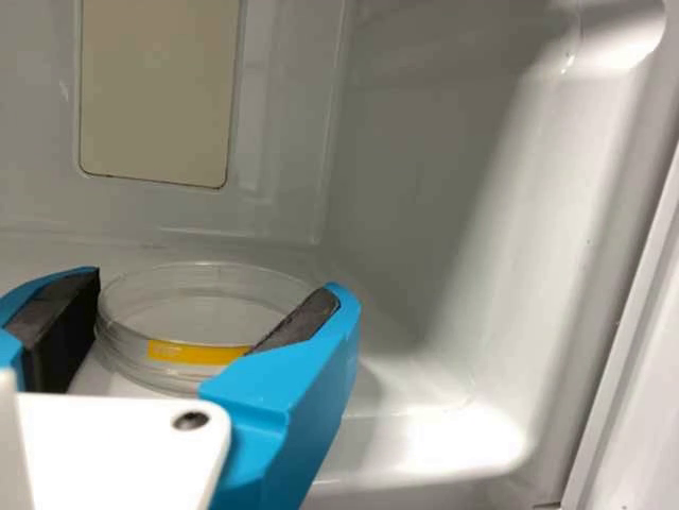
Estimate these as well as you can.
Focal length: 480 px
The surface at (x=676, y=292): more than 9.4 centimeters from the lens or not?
Yes.
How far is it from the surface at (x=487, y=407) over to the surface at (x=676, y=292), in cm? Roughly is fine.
7
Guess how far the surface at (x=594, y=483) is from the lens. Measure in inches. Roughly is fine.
5
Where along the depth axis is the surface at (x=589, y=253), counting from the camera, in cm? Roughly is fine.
13
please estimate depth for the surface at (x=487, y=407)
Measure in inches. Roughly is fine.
6
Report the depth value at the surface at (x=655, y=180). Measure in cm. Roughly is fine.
13
